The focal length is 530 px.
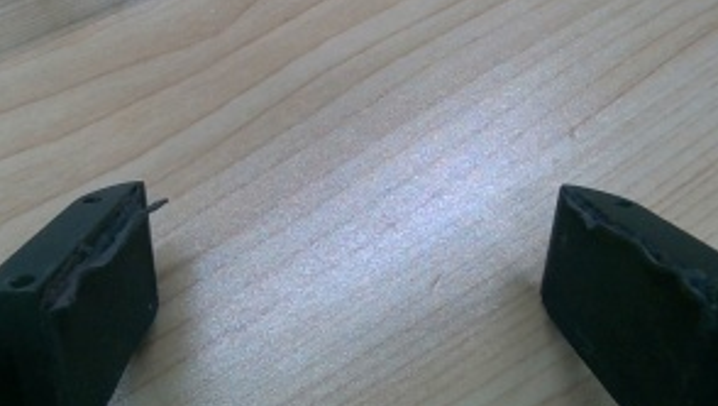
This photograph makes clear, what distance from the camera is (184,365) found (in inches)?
3.82

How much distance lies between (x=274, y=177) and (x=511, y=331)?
0.059 m

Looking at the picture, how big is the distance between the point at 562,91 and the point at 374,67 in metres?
0.046

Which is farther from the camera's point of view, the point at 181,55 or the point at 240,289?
the point at 181,55

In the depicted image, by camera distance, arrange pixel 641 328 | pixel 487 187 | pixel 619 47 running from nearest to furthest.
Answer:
pixel 641 328 → pixel 487 187 → pixel 619 47

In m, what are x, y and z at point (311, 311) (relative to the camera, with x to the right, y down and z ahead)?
(-0.010, 0.022, 0.104)

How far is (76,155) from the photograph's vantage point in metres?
0.114

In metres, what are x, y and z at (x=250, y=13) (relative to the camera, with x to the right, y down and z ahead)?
(-0.028, -0.049, 0.137)

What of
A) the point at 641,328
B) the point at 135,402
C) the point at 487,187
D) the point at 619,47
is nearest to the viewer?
the point at 641,328

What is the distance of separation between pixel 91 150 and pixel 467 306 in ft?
0.290

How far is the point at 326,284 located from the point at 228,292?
0.020 m

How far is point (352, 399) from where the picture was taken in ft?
0.320

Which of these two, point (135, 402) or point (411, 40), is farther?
point (411, 40)

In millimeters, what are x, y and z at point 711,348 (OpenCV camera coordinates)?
(41, 17, 64)

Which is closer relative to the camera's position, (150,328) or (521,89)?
(150,328)

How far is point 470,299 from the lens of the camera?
0.108 metres

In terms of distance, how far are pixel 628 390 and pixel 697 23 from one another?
11.5 centimetres

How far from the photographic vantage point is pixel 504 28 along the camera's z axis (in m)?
0.142

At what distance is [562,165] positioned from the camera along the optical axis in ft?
0.409

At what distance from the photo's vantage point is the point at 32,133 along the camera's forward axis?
0.380 feet

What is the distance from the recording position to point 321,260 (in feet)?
0.357

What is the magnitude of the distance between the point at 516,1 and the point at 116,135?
108 millimetres

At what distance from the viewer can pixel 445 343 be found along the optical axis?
0.104 m
